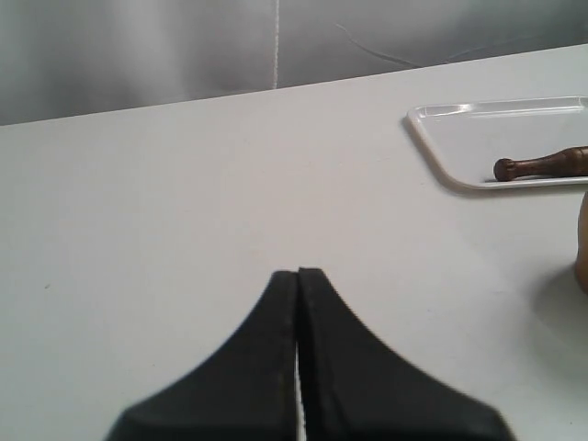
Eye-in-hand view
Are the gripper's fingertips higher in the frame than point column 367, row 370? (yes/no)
Yes.

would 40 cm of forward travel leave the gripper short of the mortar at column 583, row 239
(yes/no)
No.

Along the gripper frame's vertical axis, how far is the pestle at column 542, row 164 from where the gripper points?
Down: 4.3 cm.

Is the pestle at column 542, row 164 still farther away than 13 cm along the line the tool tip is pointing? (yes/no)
Yes.

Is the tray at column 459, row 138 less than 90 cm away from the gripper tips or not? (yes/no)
Yes.

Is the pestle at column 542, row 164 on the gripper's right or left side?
Right.

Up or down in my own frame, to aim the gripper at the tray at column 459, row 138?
Down.

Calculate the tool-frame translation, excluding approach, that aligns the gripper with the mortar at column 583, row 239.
Right: 19.7 cm and down: 6.3 cm.

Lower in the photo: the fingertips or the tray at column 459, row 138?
The fingertips.

